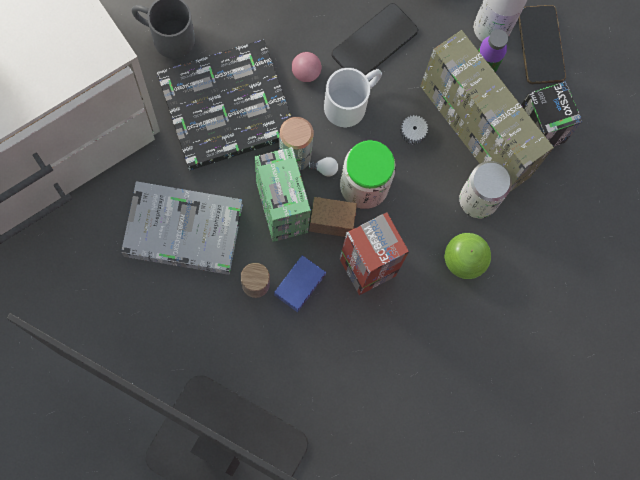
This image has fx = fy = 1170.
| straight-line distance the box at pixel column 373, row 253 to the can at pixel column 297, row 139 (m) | 0.23 |
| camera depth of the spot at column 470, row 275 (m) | 1.88 |
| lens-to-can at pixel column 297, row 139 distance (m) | 1.82 |
